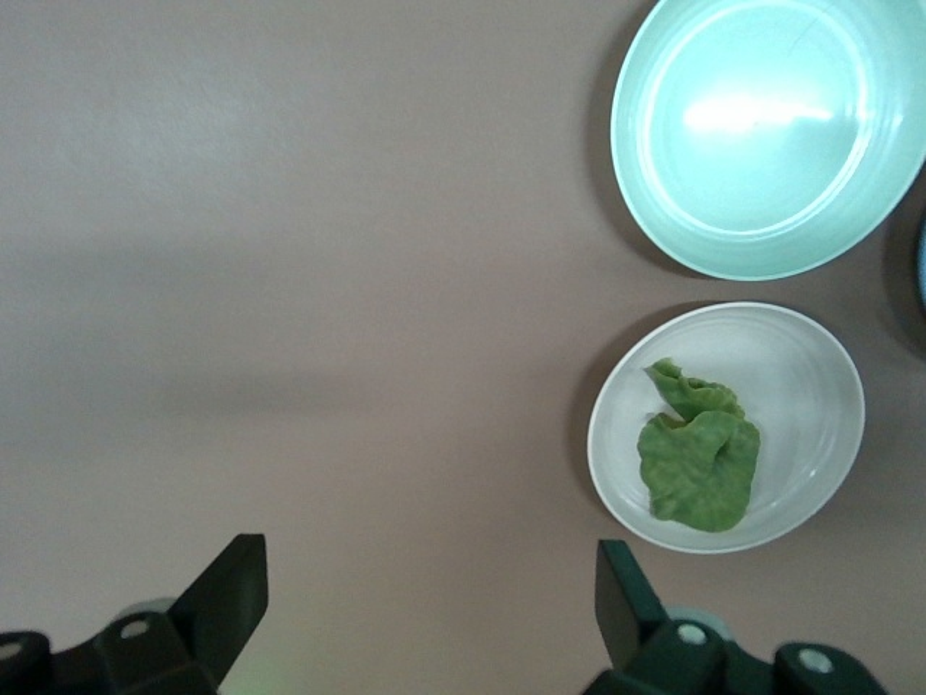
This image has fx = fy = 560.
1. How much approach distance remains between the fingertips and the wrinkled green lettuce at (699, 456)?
About 23.4 cm
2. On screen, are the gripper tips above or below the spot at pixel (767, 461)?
Below
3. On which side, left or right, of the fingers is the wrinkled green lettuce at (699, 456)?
Right
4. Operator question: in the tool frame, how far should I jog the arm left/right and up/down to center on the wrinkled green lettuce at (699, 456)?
Right by 17.6 cm / down by 3.2 cm
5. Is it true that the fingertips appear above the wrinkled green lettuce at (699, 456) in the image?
No
